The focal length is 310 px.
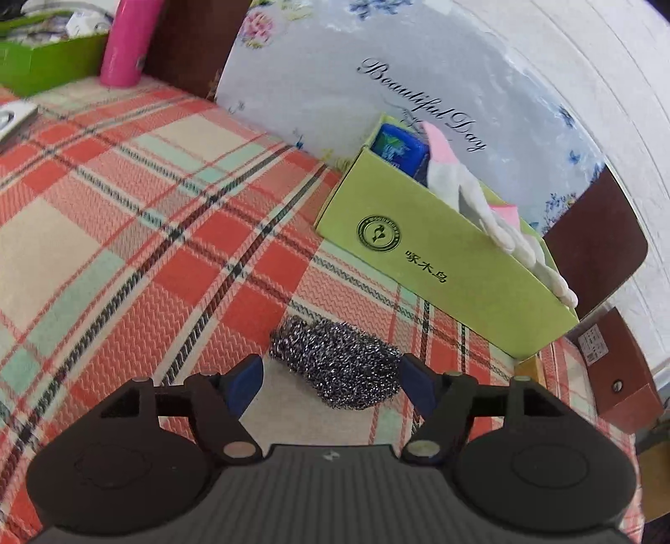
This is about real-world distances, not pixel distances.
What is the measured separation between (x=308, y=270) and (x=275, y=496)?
7.51 inches

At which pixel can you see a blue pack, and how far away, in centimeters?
(400,149), 27.0 centimeters

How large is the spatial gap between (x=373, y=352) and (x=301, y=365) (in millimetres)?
39

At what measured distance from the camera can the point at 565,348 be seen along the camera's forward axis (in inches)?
15.59

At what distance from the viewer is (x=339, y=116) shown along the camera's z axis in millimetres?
331

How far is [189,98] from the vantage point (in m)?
0.316

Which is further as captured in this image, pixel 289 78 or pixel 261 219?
pixel 289 78

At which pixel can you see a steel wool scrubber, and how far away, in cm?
(335,360), 16.0 cm

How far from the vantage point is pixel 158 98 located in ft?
0.937

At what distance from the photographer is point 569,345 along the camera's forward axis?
417mm

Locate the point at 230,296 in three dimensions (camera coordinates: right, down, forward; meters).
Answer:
(-0.062, 0.008, 0.187)

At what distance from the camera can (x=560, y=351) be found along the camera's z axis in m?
0.374

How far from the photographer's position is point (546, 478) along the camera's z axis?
41mm

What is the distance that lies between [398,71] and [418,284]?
0.235 meters

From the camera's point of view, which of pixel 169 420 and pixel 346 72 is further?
pixel 346 72

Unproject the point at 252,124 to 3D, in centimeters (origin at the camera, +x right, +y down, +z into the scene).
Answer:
(-9.8, -19.9, 34.4)

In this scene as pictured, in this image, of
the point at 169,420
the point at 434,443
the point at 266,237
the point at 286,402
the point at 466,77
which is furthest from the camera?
the point at 466,77

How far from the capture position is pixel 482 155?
317 millimetres

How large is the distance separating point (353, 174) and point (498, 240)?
0.120m

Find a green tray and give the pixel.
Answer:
[42, 63]
